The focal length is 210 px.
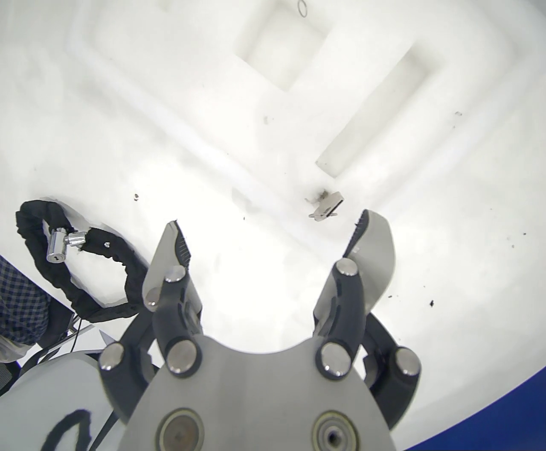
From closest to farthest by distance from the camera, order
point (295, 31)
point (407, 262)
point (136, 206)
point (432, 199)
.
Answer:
point (295, 31)
point (432, 199)
point (407, 262)
point (136, 206)

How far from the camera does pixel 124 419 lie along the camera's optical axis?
0.177ft

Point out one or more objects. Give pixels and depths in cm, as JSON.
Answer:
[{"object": "white foam tray", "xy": [170, 106], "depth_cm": 16.3}]

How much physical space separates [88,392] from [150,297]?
1.591 feet

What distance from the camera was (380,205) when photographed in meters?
0.15

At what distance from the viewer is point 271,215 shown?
0.21 m

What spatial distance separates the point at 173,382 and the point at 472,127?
0.798 feet

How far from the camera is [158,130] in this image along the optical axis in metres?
0.21

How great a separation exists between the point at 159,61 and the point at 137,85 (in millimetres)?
27

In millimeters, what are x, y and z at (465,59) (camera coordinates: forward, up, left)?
(113, 98, -123)

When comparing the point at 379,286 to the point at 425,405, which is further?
the point at 425,405

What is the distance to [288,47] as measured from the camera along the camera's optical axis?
5.38 inches

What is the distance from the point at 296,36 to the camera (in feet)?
0.44

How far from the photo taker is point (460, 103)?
146 millimetres

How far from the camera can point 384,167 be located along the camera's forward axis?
0.472 feet

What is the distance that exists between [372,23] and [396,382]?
19.0 cm

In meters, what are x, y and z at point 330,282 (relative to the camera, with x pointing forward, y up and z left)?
(0.086, -0.028, -0.027)

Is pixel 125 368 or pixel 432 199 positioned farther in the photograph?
pixel 432 199
